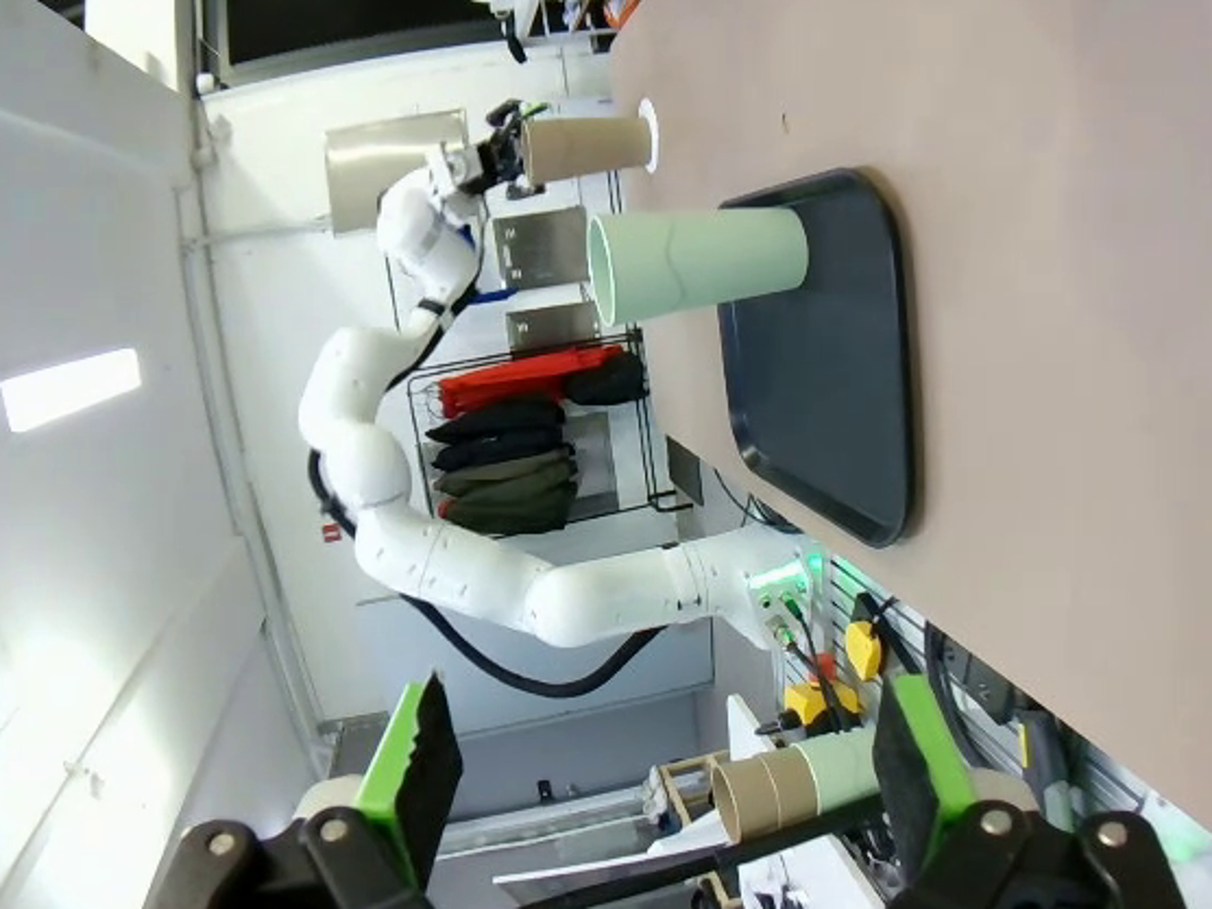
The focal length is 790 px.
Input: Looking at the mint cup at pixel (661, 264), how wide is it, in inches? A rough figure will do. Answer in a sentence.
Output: It's about 3 inches across.
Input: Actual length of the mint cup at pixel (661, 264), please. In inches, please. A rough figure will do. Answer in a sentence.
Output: It's about 7 inches long.
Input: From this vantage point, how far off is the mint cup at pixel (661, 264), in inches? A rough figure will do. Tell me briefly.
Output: Depth: 21 inches.
